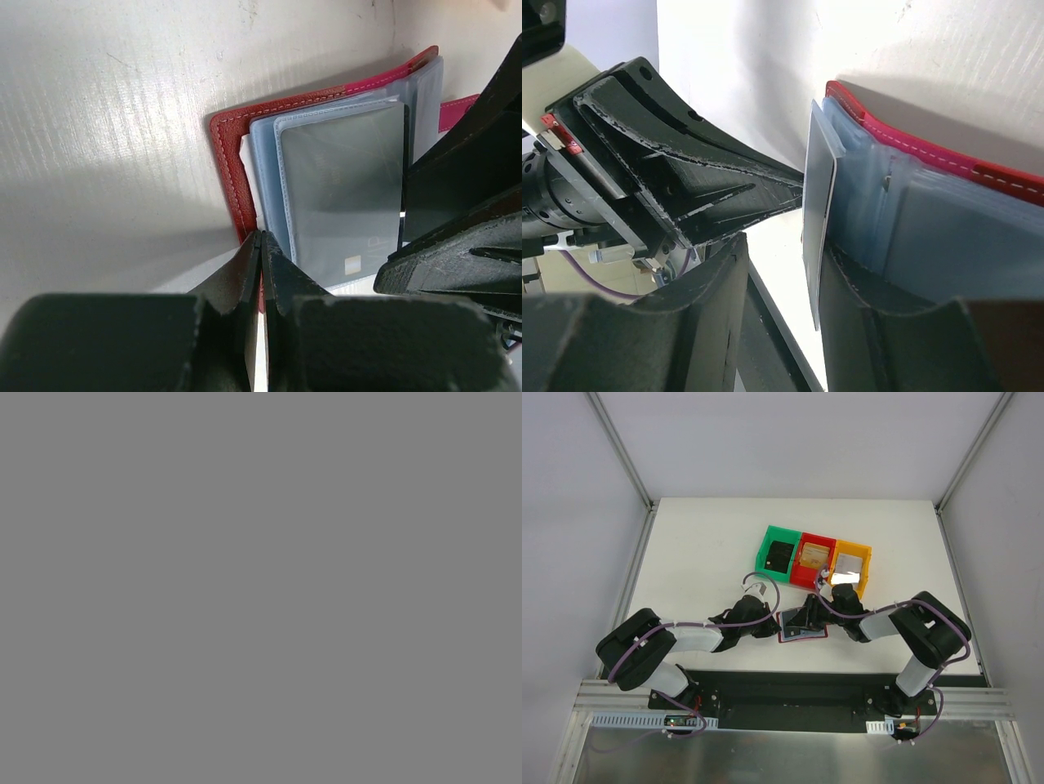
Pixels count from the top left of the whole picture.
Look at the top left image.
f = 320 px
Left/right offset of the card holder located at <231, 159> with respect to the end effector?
1.2 centimetres to the left
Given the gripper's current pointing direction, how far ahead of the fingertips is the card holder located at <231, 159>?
Approx. 1.6 centimetres
